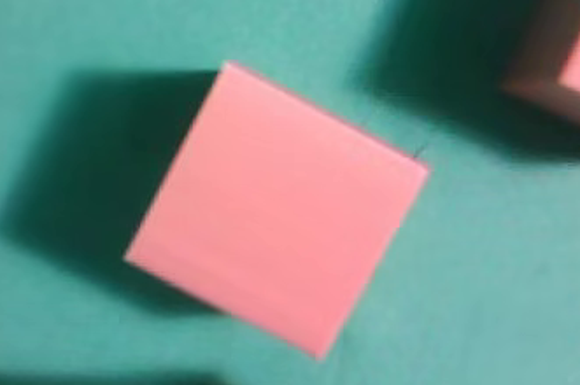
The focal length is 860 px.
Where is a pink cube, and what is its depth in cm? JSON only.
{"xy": [279, 207], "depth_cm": 11.2}
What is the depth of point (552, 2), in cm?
12.9
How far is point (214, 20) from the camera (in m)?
0.139
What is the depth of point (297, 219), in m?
0.113
